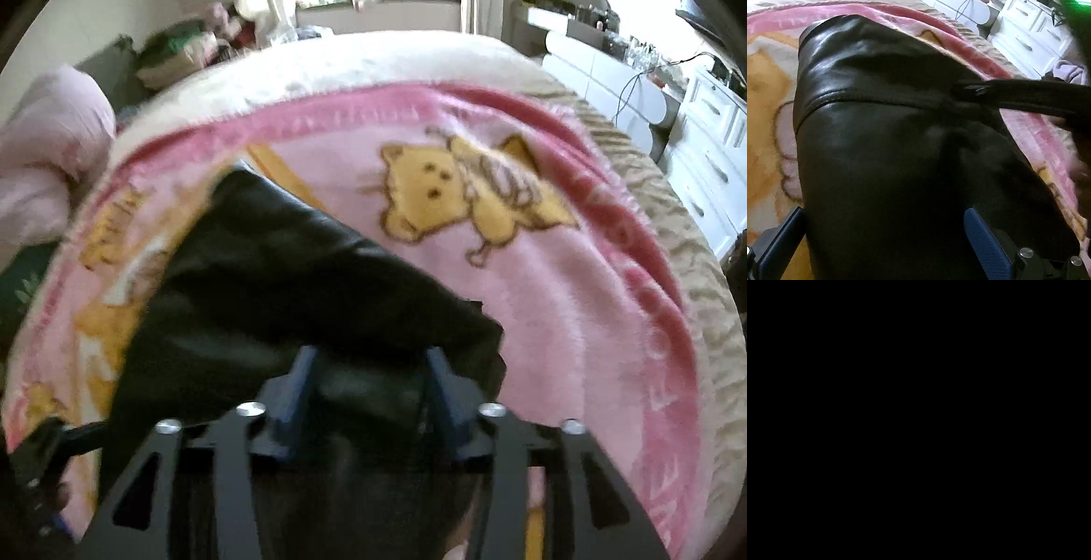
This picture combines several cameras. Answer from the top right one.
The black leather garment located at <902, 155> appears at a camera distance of 0.115 m.
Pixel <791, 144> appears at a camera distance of 0.176 m.
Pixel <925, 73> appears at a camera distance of 0.162 m.
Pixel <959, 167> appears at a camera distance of 0.127 m.
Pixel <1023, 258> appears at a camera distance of 0.065 m.
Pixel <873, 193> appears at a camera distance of 0.098 m.
